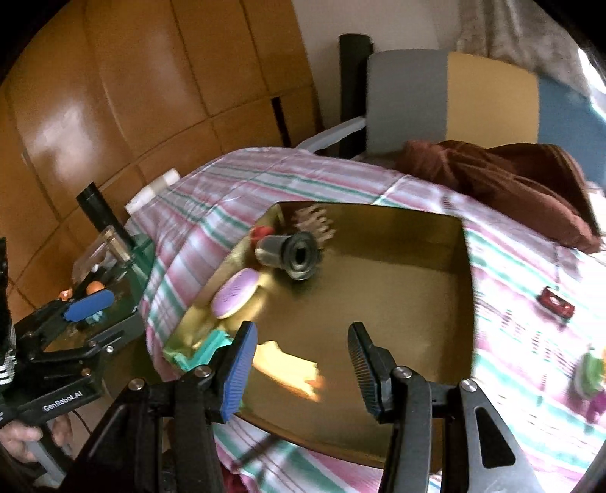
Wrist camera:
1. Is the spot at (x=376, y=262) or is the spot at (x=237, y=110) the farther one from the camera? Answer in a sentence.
Checking the spot at (x=376, y=262) against the spot at (x=237, y=110), the farther from the camera turns out to be the spot at (x=237, y=110).
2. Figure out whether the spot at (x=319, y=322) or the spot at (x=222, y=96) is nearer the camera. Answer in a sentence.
Between the spot at (x=222, y=96) and the spot at (x=319, y=322), the one closer to the camera is the spot at (x=319, y=322).
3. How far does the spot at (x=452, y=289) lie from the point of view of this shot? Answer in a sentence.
The camera is separated from the spot at (x=452, y=289) by 23.4 centimetres.
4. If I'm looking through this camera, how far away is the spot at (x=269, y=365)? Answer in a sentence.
In this image, the depth of the spot at (x=269, y=365) is roughly 19.7 centimetres.
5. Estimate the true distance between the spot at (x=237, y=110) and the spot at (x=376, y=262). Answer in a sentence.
The vector from the spot at (x=237, y=110) to the spot at (x=376, y=262) has a length of 106.2 centimetres.
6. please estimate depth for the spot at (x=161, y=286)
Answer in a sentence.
The depth of the spot at (x=161, y=286) is 34.2 centimetres.
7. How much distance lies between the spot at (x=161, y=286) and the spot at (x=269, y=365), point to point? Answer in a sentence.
The spot at (x=269, y=365) lies at a distance from the spot at (x=161, y=286) of about 25.9 centimetres.
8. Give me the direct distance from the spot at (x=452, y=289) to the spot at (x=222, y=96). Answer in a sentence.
Taking depth into account, the spot at (x=452, y=289) and the spot at (x=222, y=96) are 114.9 centimetres apart.
